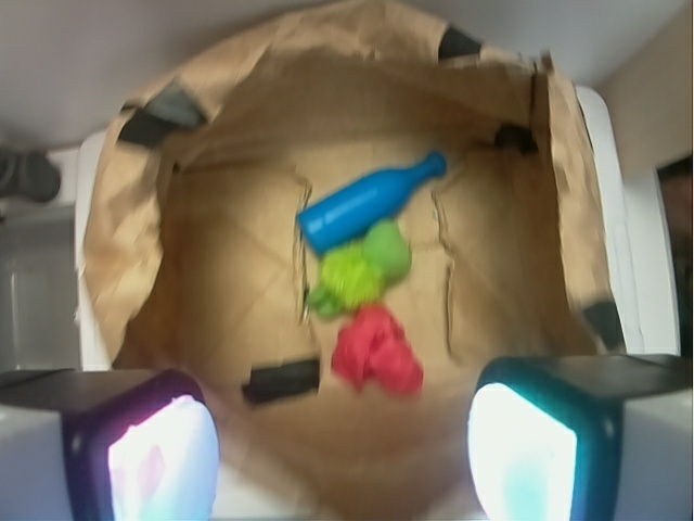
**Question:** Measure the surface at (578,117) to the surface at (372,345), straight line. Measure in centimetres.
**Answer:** 14.6 centimetres

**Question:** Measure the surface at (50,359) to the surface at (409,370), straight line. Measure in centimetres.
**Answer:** 26.8 centimetres

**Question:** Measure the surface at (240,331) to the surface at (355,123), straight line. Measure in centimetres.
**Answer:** 16.0 centimetres

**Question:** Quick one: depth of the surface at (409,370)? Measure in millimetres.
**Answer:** 204 millimetres

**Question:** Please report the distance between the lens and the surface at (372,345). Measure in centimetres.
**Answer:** 20.4 centimetres

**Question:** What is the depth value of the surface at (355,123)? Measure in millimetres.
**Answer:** 240 millimetres

